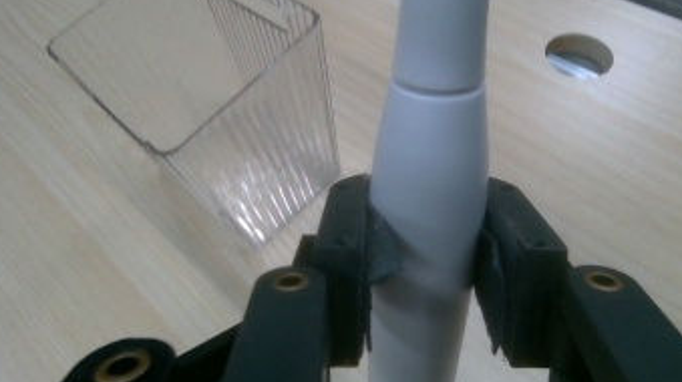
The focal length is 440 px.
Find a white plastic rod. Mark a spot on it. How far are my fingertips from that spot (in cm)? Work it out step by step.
Where the fingertips would meet: at (413, 214), depth ~ 11.2 cm
White plastic rod: at (429, 175), depth ~ 8.1 cm
Forward = object depth - fingertip depth = 8.1 - 11.2 = -3.1 cm
Right of the fingertips ~ 0.0 cm
Down from the fingertips ~ -0.9 cm
Distance = sqrt(forward**2 + right**2 + down**2) = sqrt((-3.1)**2 + 0.0**2 + (-0.9)**2) = 3.2 cm
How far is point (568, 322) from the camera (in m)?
0.068
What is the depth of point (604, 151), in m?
0.286
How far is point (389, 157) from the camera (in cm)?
8.4
